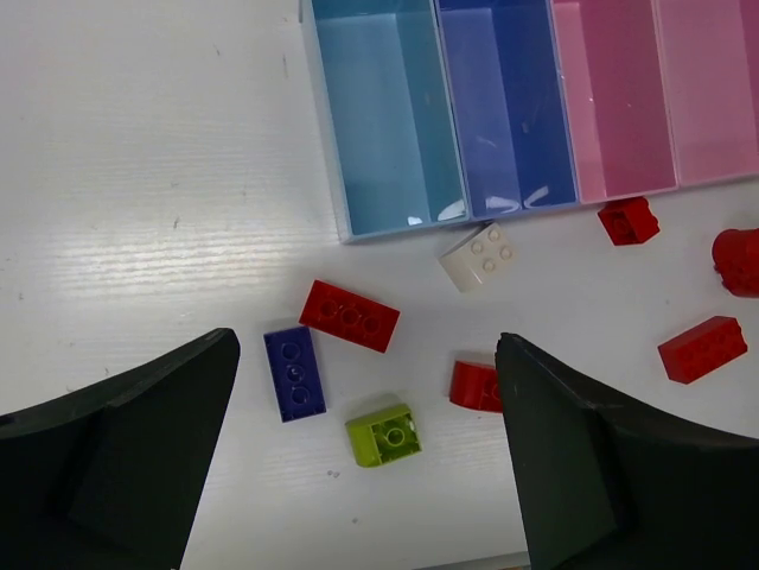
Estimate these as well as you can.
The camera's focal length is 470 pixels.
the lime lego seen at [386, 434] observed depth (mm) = 328
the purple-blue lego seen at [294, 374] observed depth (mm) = 326
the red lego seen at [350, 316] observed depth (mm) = 322
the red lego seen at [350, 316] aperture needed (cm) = 3
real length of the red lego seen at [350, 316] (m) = 0.06
